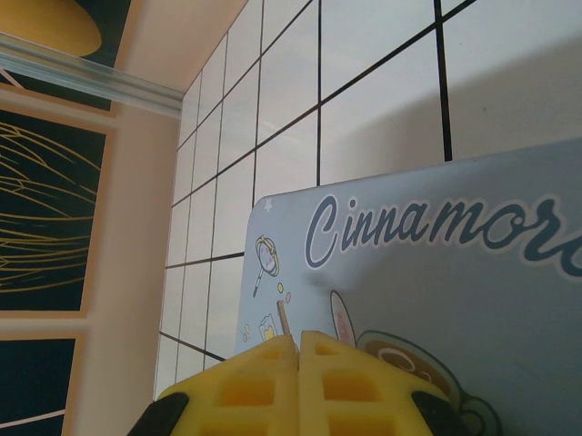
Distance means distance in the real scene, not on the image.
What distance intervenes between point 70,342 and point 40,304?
2.93 inches

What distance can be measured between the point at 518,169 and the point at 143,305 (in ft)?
2.10

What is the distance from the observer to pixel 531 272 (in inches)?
2.45

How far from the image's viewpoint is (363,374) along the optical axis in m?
0.07

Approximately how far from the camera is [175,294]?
1.667 ft

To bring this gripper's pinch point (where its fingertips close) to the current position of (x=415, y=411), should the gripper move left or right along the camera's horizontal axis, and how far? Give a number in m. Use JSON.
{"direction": "right", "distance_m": 0.018}

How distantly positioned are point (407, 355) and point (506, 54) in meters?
0.14

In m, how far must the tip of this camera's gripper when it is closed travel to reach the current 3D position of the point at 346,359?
0.02

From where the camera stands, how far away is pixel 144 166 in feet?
2.15

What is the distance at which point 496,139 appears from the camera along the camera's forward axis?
0.15 m

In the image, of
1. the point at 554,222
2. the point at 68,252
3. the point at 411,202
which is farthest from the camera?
the point at 68,252

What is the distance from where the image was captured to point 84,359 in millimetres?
561

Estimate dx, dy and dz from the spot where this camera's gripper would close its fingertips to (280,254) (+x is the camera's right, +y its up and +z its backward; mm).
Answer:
(-6, 22, -37)

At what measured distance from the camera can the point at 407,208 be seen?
0.09m

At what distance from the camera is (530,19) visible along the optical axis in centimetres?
14.1

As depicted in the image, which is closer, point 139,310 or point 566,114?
point 566,114

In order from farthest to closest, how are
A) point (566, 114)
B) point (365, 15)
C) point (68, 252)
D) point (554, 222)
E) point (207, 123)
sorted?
point (68, 252) → point (207, 123) → point (365, 15) → point (566, 114) → point (554, 222)

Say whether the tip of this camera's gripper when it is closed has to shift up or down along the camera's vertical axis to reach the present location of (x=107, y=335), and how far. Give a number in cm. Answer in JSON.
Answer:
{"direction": "down", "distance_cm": 15.1}

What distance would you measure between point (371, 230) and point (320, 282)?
0.03 metres

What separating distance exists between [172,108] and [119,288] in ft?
1.14

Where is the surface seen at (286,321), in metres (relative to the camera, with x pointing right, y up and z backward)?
(-0.001, -0.033, -0.121)

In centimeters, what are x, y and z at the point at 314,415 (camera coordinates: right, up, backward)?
(0.4, -3.1, -5.7)

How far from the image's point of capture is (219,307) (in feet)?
1.21

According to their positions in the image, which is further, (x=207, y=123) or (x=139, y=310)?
(x=139, y=310)

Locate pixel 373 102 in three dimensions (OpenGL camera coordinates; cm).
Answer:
(4.9, 7.1, -21.3)

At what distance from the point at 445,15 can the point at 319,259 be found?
14.8 cm
